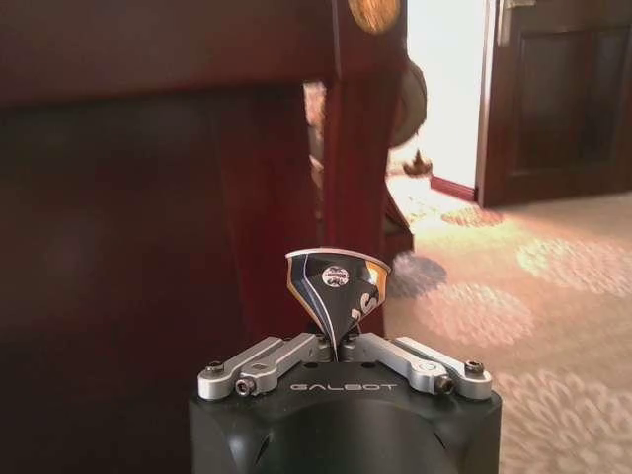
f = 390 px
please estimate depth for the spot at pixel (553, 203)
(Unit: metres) around 1.90 m
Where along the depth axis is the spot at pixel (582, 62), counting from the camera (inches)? around 68 in
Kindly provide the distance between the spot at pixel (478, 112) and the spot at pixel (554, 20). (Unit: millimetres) around 459 mm
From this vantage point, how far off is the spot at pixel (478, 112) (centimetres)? around 187 cm
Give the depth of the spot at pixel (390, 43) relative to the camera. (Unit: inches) around 13 in
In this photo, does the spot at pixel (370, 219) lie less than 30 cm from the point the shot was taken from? no
